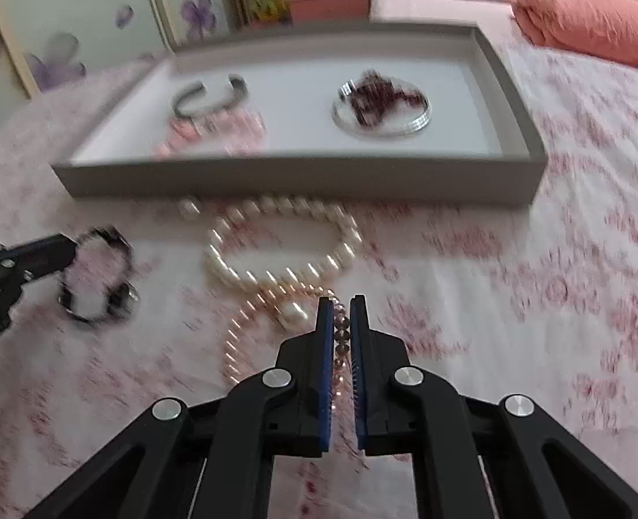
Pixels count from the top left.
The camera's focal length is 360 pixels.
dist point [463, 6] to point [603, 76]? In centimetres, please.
That's roughly 133.4 cm.
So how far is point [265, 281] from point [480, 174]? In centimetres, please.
About 11.3 cm apart.
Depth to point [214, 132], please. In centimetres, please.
Roughly 24.7 cm.
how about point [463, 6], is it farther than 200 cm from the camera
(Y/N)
N
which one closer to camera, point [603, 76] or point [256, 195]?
Looks like point [256, 195].
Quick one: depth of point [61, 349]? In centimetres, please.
About 15.8 cm from the camera.
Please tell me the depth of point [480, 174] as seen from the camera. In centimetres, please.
15.3 cm, roughly.
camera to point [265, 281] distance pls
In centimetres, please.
Point [265, 281] sits about 16.1 cm away.
